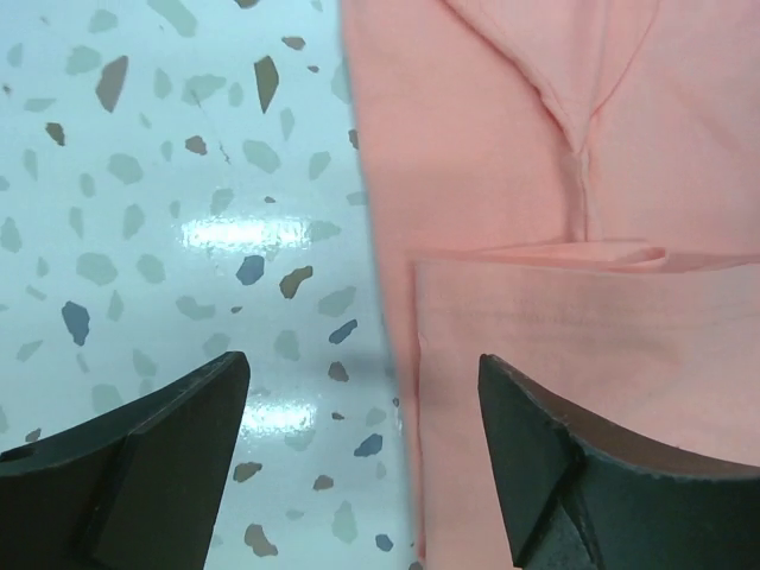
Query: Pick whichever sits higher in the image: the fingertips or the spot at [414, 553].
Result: the fingertips
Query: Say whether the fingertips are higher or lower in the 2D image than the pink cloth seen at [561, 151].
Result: lower
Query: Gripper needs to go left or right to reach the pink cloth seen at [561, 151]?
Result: right
